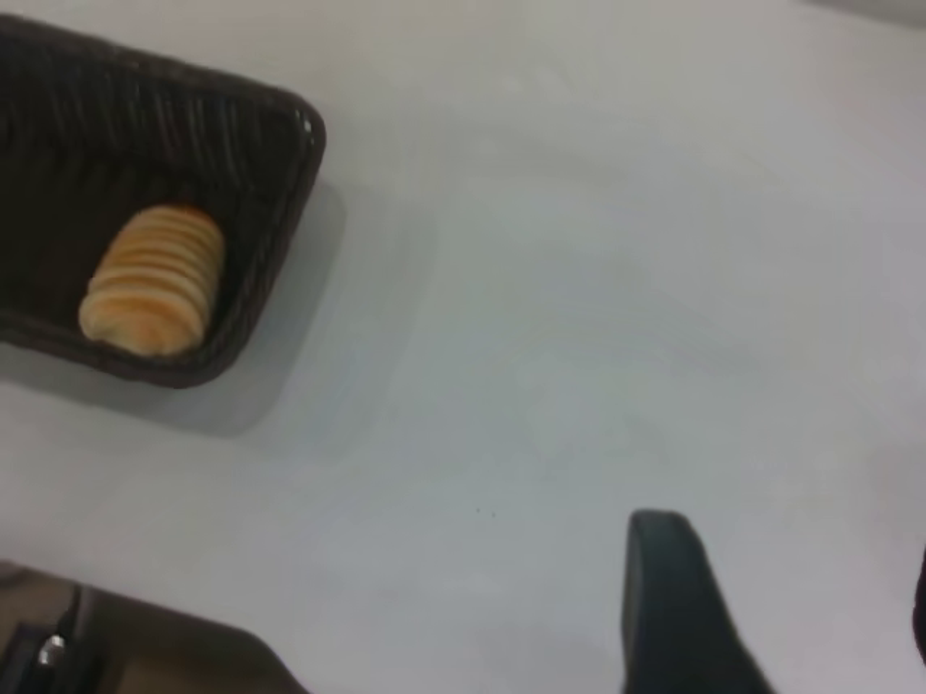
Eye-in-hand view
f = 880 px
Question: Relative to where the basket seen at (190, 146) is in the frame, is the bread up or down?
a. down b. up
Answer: a

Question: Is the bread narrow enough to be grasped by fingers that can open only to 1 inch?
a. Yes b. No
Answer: b

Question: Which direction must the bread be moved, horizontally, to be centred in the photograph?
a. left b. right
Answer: b

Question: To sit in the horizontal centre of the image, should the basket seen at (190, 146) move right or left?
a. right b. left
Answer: a

